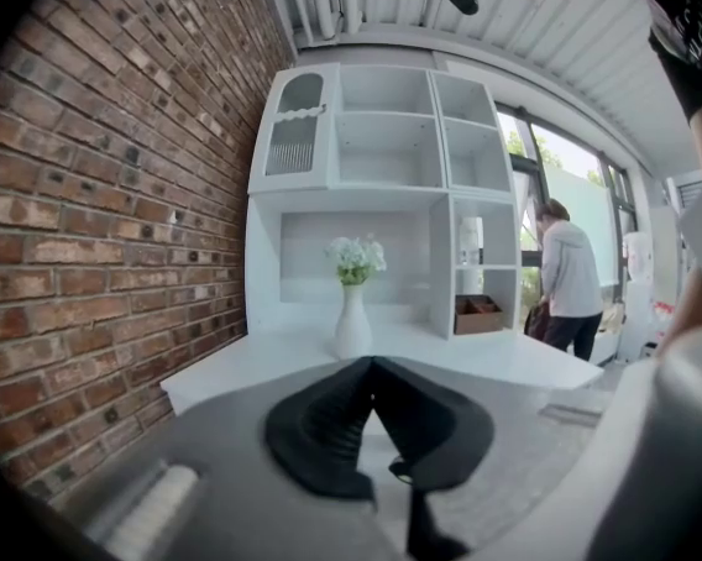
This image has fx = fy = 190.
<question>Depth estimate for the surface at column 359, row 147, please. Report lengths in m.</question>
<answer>It's about 0.725m away.</answer>
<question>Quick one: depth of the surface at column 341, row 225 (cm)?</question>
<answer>I'd say 81.2cm.</answer>
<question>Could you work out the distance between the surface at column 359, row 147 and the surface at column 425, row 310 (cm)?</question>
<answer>Best guess: 78.8cm.</answer>
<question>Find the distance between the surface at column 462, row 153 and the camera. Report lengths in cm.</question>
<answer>Depth: 67.7cm.</answer>
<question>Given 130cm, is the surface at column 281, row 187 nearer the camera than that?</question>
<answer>Yes</answer>
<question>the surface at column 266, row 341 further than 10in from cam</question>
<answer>Yes</answer>
